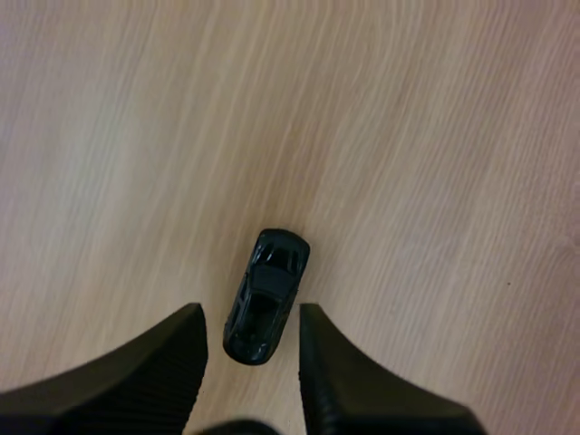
| the point at (x=514, y=273) camera depth | 19 centimeters |
| the point at (x=49, y=252) z distance from camera | 19 centimeters |
| distance from camera to the point at (x=536, y=245) | 19 centimeters |
| z offset the point at (x=220, y=368) from the point at (x=125, y=370) | 12 centimeters |
